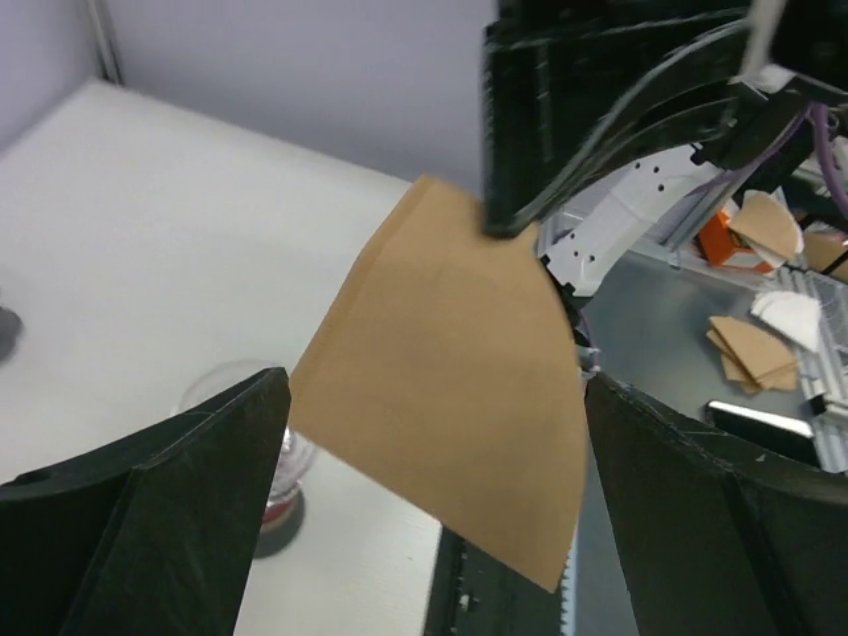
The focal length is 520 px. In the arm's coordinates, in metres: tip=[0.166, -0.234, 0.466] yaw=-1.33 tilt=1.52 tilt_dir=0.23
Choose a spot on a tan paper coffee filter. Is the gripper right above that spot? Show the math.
Tan paper coffee filter: pixel (437, 374)
Going straight down, the gripper lands at: (415, 437)
Gap right in the image ≈ 0.006 m
Gap up in the image ≈ 0.018 m
Image right, in the arm's axes = (cos(yaw), sin(yaw)) = (cos(-1.33), sin(-1.33)) = (0.238, -0.971)
Image up, in the arm's axes = (-sin(yaw), cos(yaw)) = (0.971, 0.238)
Move = gap right × image right + gap up × image up = 0.006 × (0.238, -0.971) + 0.018 × (0.971, 0.238) = (0.019, -0.002) m
Goal = tip + move = (0.166, -0.234) + (0.019, -0.002) = (0.185, -0.236) m
Length of the move = √(0.019² + (-0.002)²) = 0.019 m
Lined up (within 0.02 m)? 0.019 < 0.02, so yes
